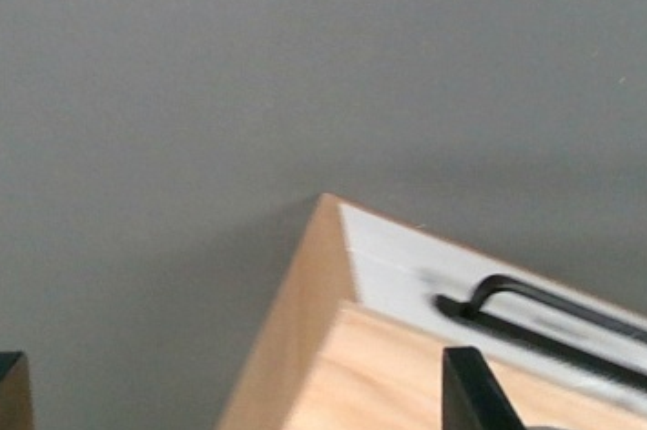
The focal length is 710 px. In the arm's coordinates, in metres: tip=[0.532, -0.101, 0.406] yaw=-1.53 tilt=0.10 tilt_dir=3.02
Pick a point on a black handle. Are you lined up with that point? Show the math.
Black handle: at (469, 312)
Going straight down, the gripper lands at: (277, 111)
Gap right in the image ≈ 0.118 m
Gap up in the image ≈ -0.101 m
Image right, in the arm's axes = (cos(yaw), sin(yaw)) = (cos(-1.53), sin(-1.53)) = (0.041, -0.999)
Image up, in the arm's axes = (-sin(yaw), cos(yaw)) = (0.999, 0.041)
Move = gap right * image right + gap up * image up = 0.118 * (0.041, -0.999) + (-0.101) * (0.999, 0.041) = (-0.096, -0.122) m
Target = tip + move = (0.532, -0.101) + (-0.096, -0.122) = (0.436, -0.223) m
Distance to move = sqrt((-0.096)^2 + (-0.122)^2) = 0.155 m
Lined up (within 0.02 m)? 0.155 >= 0.02, so no
